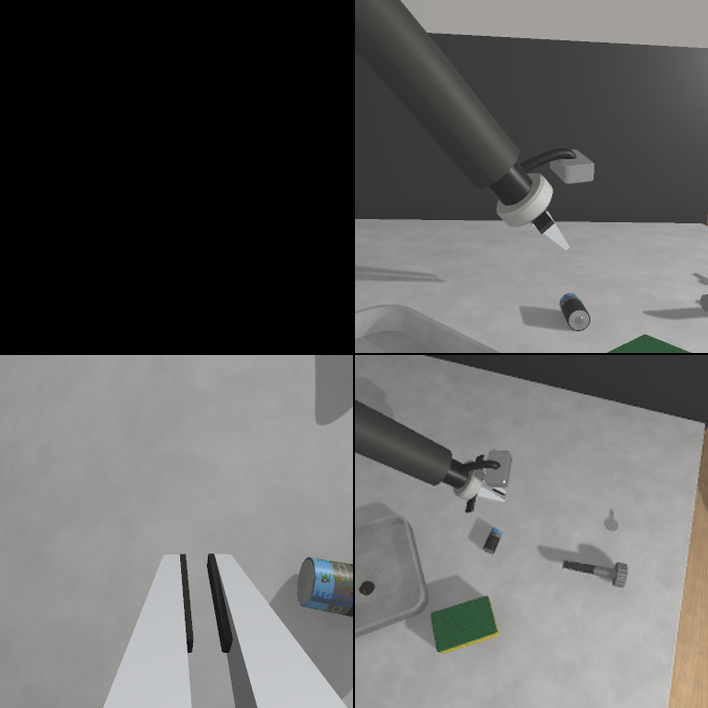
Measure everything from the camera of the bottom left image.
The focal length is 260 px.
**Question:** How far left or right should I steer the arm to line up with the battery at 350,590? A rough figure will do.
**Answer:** 3 inches right

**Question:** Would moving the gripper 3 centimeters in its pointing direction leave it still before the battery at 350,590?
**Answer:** nope

